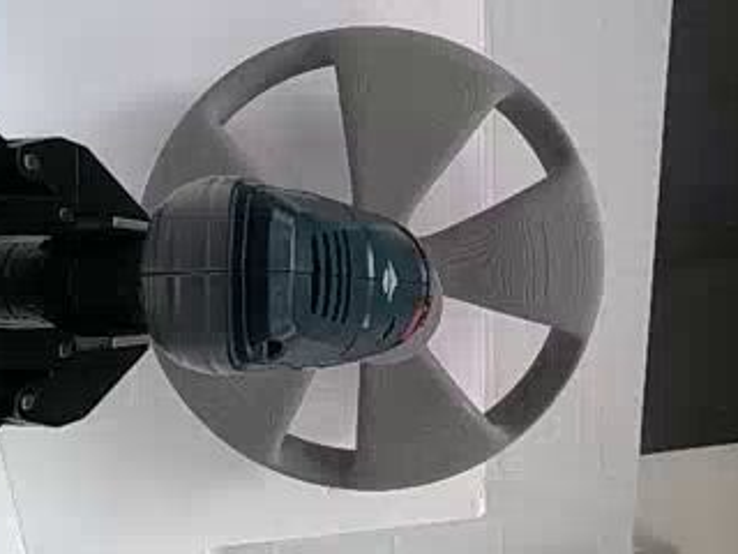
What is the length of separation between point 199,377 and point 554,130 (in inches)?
10.31

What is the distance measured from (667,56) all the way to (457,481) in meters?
0.972

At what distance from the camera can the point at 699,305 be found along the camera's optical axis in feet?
3.811

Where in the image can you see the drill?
(333, 278)

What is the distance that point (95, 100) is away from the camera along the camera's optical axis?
345mm

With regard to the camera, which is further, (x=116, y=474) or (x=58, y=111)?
(x=116, y=474)

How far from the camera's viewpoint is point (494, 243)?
301mm

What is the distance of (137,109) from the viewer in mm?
350

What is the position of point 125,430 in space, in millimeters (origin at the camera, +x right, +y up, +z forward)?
(-195, -123, 388)

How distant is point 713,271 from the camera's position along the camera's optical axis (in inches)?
45.18

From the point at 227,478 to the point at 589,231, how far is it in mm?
335

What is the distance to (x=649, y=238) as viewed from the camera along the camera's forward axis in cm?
106.8

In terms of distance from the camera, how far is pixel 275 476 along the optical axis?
415 millimetres

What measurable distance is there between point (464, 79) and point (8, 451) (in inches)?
16.95

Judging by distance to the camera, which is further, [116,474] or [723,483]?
[723,483]

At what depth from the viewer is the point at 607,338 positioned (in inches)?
43.16

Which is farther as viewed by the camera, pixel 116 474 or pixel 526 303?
pixel 116 474

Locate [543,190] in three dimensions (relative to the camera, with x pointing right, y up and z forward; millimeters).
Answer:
(101, 50, 294)
